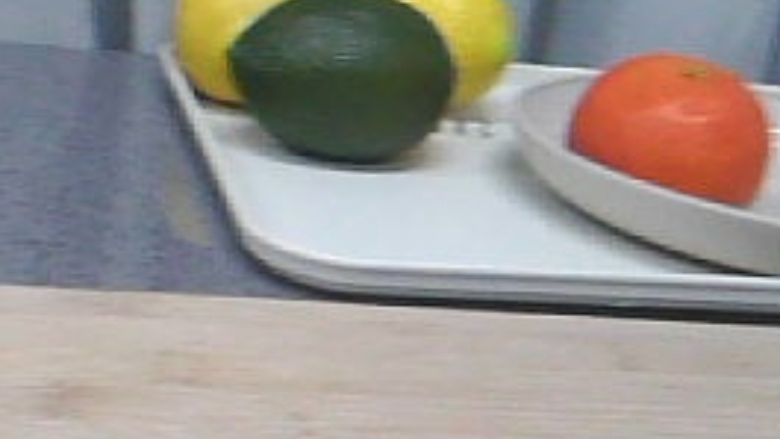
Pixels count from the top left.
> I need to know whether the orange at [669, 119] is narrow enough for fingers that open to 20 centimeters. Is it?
Yes.
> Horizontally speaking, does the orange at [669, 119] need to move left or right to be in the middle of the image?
left
